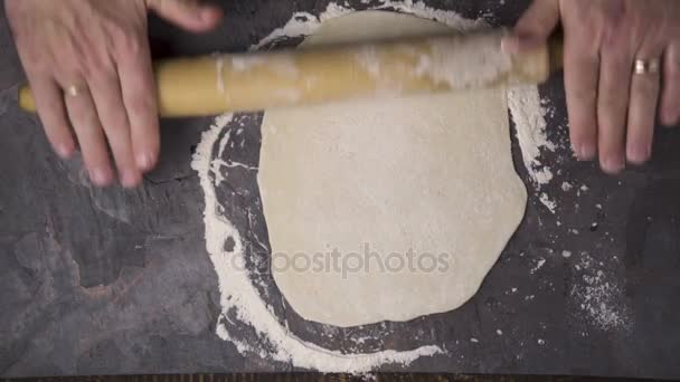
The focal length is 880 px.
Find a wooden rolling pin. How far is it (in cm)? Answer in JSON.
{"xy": [341, 72], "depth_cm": 66.4}
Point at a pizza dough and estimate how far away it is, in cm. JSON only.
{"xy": [386, 194], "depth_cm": 71.7}
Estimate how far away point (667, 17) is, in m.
0.657
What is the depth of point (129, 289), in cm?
75.2
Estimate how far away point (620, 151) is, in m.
0.669
